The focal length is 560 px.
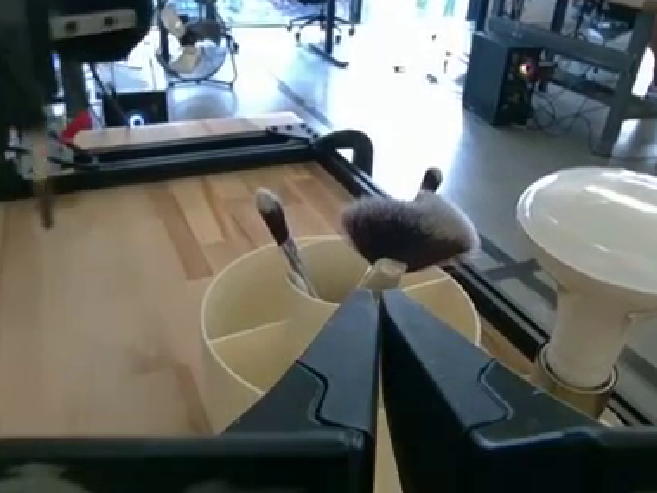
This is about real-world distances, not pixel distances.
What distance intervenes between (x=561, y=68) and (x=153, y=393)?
3.505 m

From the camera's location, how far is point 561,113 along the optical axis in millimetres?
3309

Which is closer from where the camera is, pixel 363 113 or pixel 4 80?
pixel 4 80

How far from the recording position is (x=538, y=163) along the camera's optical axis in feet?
9.198

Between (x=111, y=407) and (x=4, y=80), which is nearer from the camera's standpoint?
(x=4, y=80)

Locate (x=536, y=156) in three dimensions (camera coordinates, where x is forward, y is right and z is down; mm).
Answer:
(2891, 1086, -470)

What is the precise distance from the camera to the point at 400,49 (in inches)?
175.81

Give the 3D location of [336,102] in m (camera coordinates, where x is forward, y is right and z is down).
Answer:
(3.387, 0.048, -0.876)

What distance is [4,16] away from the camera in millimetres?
236

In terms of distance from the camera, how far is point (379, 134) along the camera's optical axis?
9.889 ft

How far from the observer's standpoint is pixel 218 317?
0.309 m

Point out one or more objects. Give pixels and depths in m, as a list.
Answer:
- small stand (633, 236): 0.228 m

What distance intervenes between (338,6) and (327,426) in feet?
16.390

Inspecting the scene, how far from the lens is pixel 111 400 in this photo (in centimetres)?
35.6

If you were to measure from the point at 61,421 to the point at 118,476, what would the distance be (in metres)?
0.352

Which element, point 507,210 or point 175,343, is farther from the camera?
point 507,210

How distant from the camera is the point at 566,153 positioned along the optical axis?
2.941 m

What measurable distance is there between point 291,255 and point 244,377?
65mm
